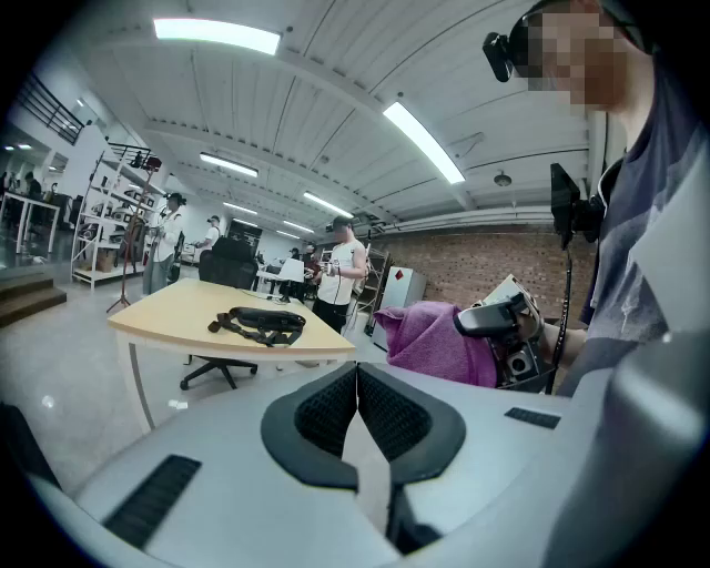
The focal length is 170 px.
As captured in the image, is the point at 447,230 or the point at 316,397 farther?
the point at 447,230

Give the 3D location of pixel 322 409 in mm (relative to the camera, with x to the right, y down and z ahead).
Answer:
(-16, 65, 72)

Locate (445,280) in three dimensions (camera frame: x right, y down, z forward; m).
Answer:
(1.621, -0.034, 2.786)

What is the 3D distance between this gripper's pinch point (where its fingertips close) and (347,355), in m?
0.731

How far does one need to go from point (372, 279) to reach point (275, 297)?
3076mm

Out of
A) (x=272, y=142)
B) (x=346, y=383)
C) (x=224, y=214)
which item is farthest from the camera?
(x=224, y=214)

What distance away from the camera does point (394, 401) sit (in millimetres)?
72

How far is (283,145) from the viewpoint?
2.177m

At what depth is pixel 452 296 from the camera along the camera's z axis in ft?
8.609

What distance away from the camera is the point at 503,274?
2007 millimetres

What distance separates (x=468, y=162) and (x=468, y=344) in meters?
2.570

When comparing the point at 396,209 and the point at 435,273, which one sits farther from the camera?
the point at 396,209

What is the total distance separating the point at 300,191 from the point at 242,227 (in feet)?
9.175

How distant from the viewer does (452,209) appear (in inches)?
111.51

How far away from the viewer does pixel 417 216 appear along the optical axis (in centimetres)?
361.2

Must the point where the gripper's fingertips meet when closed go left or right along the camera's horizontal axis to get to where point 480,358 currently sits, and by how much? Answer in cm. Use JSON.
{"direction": "right", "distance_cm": 12.9}

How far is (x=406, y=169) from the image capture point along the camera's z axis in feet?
7.303

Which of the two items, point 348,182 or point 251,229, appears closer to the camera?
point 348,182

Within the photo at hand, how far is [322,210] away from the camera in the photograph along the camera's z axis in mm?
4788

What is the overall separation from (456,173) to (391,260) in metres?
2.598

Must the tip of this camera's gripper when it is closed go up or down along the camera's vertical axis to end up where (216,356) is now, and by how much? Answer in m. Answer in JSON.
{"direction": "down", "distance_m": 0.196}

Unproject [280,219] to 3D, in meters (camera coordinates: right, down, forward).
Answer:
(-2.579, -2.181, 5.325)

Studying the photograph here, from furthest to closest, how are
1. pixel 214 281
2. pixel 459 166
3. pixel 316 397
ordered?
pixel 459 166, pixel 214 281, pixel 316 397

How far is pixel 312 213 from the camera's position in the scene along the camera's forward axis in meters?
4.795

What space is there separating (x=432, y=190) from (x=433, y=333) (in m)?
3.127

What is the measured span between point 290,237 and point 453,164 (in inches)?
223.84

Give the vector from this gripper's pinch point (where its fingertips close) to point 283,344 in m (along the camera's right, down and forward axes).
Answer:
(-0.281, 0.187, 0.484)
